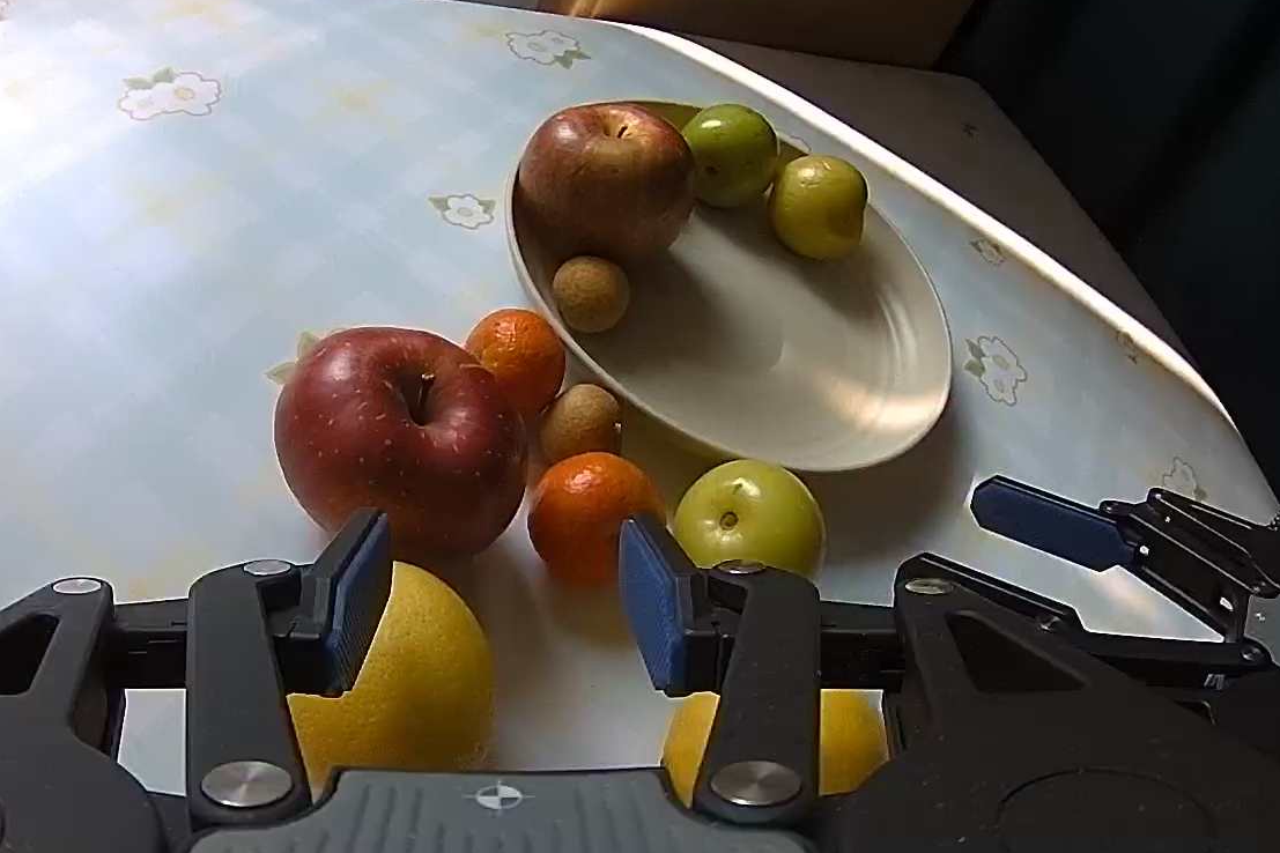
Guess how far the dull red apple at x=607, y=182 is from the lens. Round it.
The camera sees the dull red apple at x=607, y=182 at a depth of 29 cm.
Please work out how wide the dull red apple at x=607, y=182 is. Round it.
To fit around the dull red apple at x=607, y=182, the fingers should spread 7 cm.
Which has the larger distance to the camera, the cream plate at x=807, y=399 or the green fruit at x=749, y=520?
Comparing how far the cream plate at x=807, y=399 and the green fruit at x=749, y=520 are from the camera, the farther is the cream plate.
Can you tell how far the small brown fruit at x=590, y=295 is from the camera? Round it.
The depth of the small brown fruit at x=590, y=295 is 30 cm.
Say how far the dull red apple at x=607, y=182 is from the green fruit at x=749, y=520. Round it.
The distance of the dull red apple at x=607, y=182 from the green fruit at x=749, y=520 is about 13 cm.
